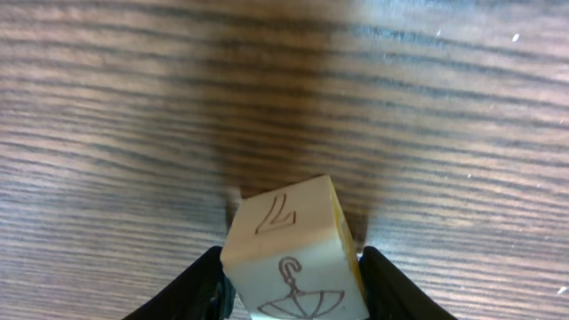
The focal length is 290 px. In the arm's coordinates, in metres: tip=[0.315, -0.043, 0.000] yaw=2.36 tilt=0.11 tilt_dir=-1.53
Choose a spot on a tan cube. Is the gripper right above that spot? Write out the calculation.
Tan cube: at (289, 259)
Where the gripper would land: (282, 262)
Error right in the image ≈ 0.003 m
Error up in the image ≈ 0.017 m
Image right, in the arm's axes = (cos(yaw), sin(yaw)) = (cos(2.36), sin(2.36)) = (-0.710, 0.704)
Image up, in the arm's axes = (-sin(yaw), cos(yaw)) = (-0.704, -0.710)
Move = error right × image right + error up × image up = 0.003 × (-0.710, 0.704) + 0.017 × (-0.704, -0.710) = (-0.014, -0.010) m
Goal = tip + move = (0.315, -0.043) + (-0.014, -0.010) = (0.301, -0.053) m
Length of the move = √((-0.014)² + (-0.010)²) = 0.017 m
Lined up (within 0.02 m)? 0.017 < 0.02, so yes
